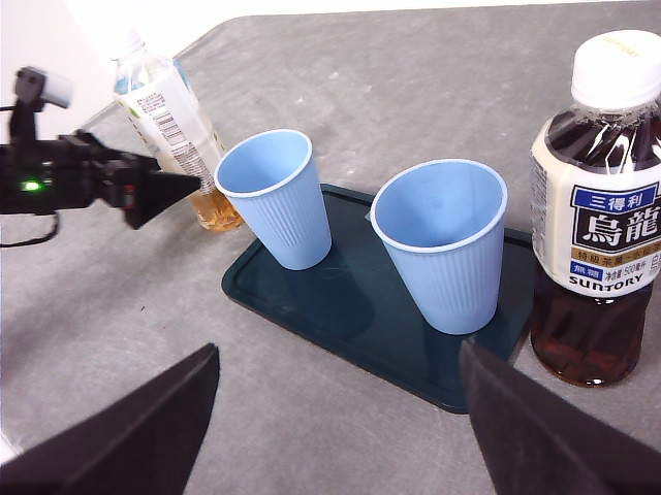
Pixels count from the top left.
I'd like the distance from the camera to the oolong bottle at (599, 206).
Answer: 7.3 inches.
Gripper needs to face the pale bottle at (169, 124). What's the shift across and up/down?
Answer: 5.5 inches left, 1.0 inches up.
sideways offset the oolong bottle at (599, 206) vs gripper
Answer: 4.1 inches right.
What's the approach-axis offset to the tray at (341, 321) from the fingertips?
Answer: 8.4 inches.
How far does the hand have to reach forward to get level with the pale bottle at (169, 124)?
Answer: 11.5 inches.
